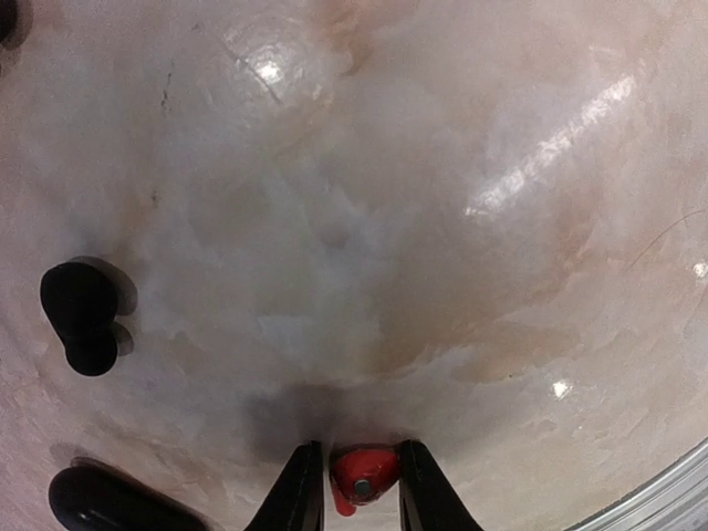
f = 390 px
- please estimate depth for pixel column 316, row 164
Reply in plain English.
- The camera is 62 mm from pixel column 316, row 164.
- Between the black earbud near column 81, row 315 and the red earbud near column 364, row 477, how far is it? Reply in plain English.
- approx 73 mm
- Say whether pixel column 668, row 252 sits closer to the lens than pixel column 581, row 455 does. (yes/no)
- yes
